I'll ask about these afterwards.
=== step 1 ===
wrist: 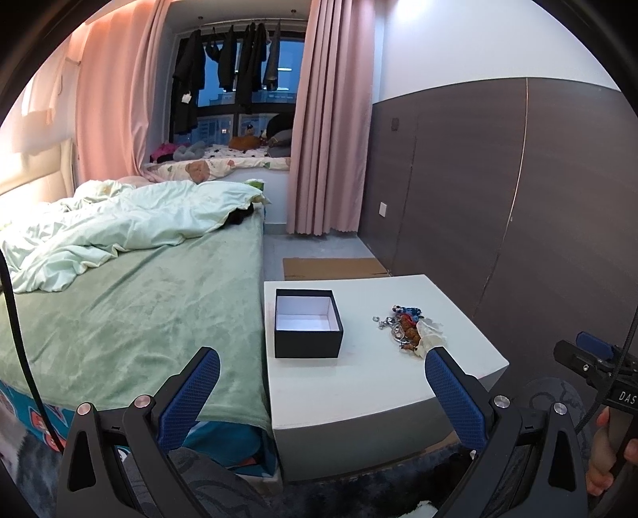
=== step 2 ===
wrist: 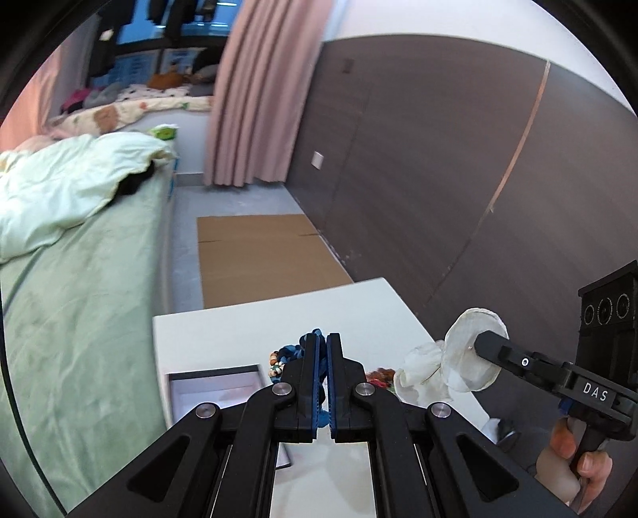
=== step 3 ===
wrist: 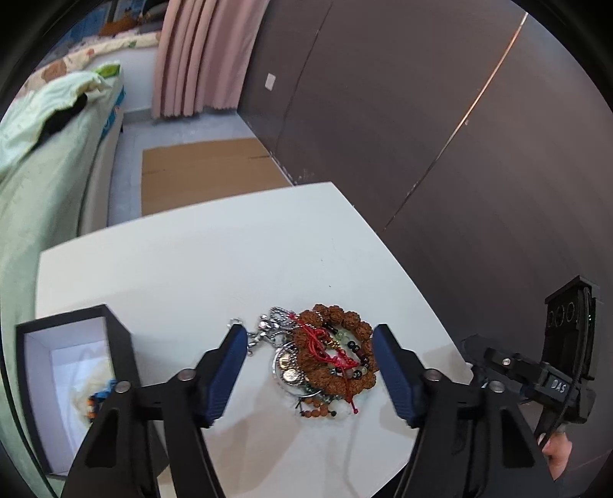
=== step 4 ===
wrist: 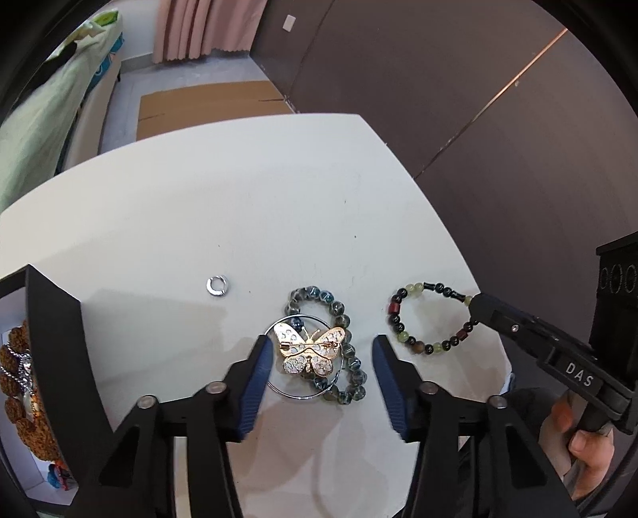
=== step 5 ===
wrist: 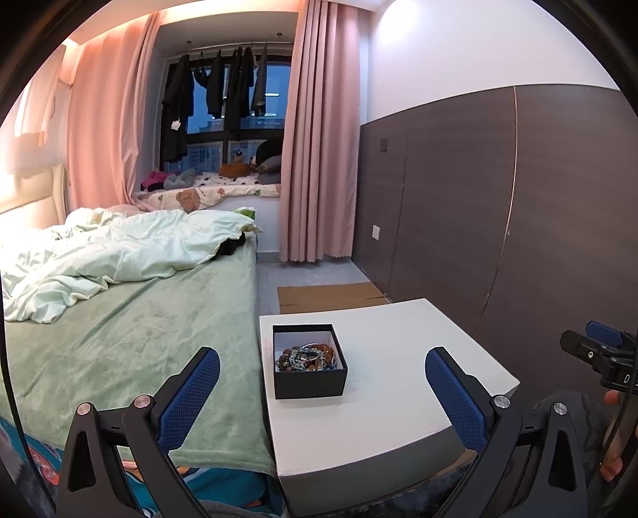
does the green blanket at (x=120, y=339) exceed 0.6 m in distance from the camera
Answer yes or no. No.
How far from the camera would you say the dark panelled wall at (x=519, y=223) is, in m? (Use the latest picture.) 0.603
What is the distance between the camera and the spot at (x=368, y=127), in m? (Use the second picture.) 0.954
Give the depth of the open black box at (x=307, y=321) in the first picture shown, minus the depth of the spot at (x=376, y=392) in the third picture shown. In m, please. 0.263
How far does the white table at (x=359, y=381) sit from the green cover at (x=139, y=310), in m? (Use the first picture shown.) 0.463
